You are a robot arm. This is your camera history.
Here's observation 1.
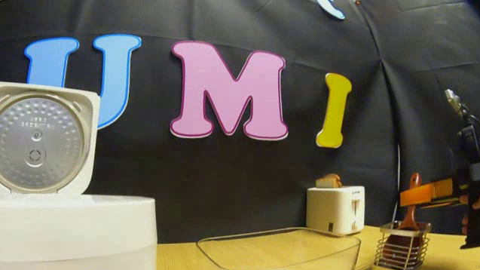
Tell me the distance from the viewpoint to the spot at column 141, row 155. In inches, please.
about 22.2 inches

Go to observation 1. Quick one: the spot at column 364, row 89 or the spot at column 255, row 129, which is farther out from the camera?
the spot at column 364, row 89

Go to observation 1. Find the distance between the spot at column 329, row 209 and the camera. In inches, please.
about 26.8 inches

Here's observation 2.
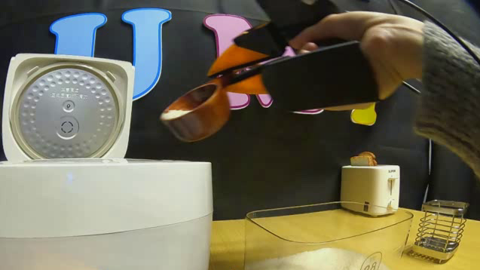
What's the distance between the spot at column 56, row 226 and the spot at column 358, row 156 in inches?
about 32.9 inches

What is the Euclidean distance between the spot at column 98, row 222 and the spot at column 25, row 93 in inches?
about 12.9 inches

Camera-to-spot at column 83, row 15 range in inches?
about 18.7 inches

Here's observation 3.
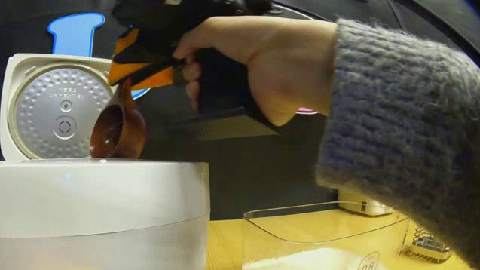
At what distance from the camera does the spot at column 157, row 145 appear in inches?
about 22.2 inches

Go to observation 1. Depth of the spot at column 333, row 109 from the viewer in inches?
about 31.8 inches

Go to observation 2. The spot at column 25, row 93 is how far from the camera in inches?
about 10.5 inches

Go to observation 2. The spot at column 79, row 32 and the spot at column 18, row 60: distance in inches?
about 10.9 inches

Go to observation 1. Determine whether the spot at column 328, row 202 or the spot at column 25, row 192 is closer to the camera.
the spot at column 25, row 192

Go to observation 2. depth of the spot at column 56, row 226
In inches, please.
about 3.7 inches

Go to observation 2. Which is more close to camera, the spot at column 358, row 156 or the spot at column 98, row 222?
the spot at column 98, row 222

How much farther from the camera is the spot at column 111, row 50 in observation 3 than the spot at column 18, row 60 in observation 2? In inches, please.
9.9 inches

